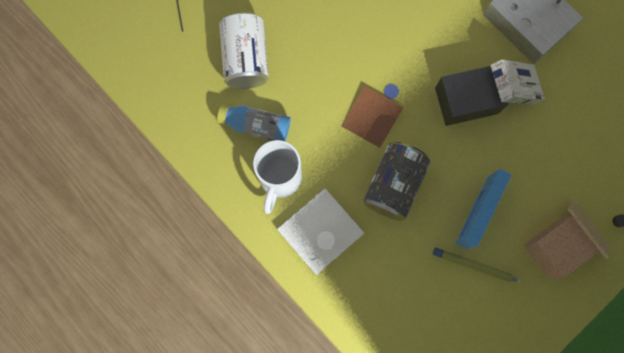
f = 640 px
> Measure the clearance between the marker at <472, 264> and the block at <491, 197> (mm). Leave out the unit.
15
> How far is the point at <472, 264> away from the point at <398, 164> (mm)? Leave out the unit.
206
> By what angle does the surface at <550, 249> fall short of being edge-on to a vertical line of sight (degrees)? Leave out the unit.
90
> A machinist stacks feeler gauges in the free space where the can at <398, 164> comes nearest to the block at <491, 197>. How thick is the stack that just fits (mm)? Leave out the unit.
93
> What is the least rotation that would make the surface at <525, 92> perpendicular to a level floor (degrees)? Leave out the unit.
47
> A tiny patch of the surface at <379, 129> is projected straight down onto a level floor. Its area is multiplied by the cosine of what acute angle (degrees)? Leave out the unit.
8
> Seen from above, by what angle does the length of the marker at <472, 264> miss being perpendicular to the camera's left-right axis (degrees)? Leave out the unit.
70
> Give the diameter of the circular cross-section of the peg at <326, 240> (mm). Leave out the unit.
29
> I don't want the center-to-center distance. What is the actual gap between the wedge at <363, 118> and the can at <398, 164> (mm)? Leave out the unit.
22
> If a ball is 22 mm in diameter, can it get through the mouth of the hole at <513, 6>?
nope
